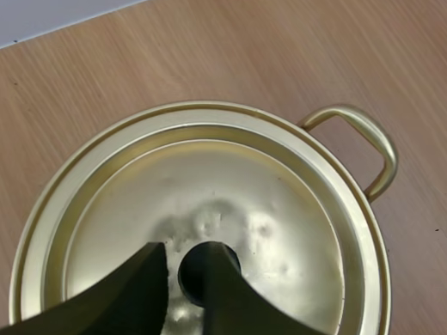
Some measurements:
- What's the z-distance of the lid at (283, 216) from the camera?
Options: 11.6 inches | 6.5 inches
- 6.5 inches
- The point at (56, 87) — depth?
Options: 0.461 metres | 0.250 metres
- 0.250 metres
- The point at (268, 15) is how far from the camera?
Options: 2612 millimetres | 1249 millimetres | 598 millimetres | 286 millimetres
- 286 millimetres
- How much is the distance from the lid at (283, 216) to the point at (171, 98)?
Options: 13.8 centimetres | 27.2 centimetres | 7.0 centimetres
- 13.8 centimetres
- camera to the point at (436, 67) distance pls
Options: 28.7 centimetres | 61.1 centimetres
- 28.7 centimetres
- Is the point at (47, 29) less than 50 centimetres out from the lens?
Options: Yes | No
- Yes
